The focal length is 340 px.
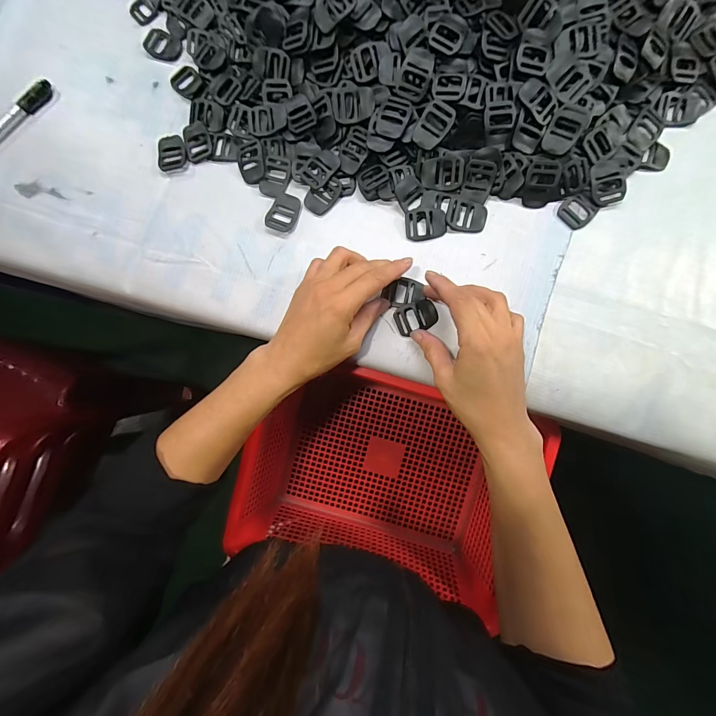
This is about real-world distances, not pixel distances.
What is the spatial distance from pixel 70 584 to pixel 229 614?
10.4cm

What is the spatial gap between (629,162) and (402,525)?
0.47m

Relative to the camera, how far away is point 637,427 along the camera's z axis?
0.30 m

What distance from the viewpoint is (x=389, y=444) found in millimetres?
444

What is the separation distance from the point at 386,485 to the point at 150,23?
23.94 inches

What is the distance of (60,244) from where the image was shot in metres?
0.35

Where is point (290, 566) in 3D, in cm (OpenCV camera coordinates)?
(-4.4, 13.5, 22.0)

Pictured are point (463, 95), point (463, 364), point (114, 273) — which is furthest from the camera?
point (114, 273)

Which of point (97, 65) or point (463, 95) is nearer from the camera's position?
point (463, 95)

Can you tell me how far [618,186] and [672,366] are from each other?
17.1 centimetres

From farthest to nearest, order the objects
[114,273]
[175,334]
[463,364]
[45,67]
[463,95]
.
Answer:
1. [175,334]
2. [45,67]
3. [114,273]
4. [463,95]
5. [463,364]

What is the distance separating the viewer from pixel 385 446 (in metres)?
0.44

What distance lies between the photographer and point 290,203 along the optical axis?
0.34 metres

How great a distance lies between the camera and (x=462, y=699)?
189 millimetres

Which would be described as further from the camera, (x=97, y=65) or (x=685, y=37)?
(x=97, y=65)

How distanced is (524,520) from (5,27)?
0.74 m

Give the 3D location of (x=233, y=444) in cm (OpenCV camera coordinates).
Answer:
(-10.4, 7.2, 28.1)

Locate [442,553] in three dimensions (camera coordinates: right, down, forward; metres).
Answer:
(0.108, 0.250, 0.435)

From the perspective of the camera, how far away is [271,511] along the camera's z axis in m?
0.43

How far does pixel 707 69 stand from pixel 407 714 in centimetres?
56.9

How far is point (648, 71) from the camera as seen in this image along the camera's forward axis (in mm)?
313

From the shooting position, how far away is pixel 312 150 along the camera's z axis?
0.33 m

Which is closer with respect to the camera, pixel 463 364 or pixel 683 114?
pixel 463 364
